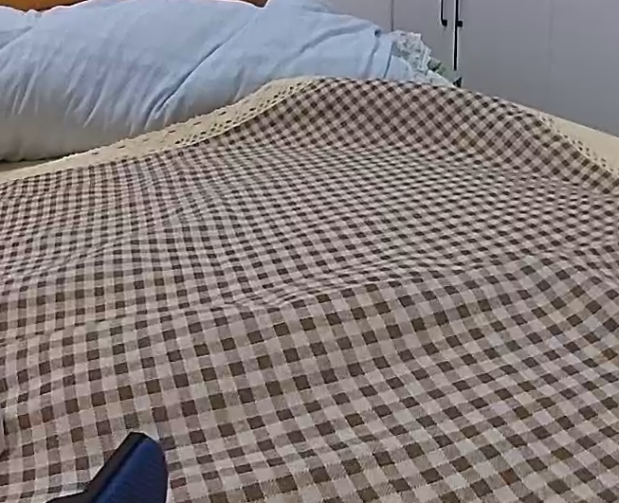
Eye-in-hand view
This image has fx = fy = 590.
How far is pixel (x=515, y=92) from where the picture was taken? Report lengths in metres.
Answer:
It's about 1.425 metres away.
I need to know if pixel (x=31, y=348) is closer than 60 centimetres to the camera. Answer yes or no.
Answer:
yes
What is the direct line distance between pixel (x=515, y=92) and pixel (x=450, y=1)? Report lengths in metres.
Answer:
Straight line: 0.407 metres.
